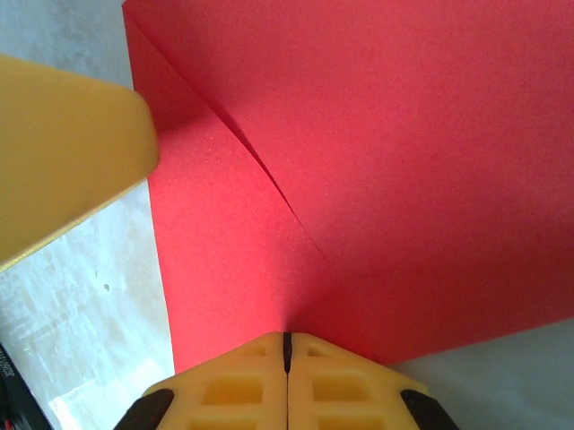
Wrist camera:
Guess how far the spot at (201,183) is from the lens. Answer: Approx. 0.104 m
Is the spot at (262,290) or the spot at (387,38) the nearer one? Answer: The spot at (387,38)
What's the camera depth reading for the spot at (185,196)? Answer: Approx. 0.109 m
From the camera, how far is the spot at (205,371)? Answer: Approx. 0.071 m
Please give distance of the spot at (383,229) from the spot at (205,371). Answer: Approx. 0.046 m
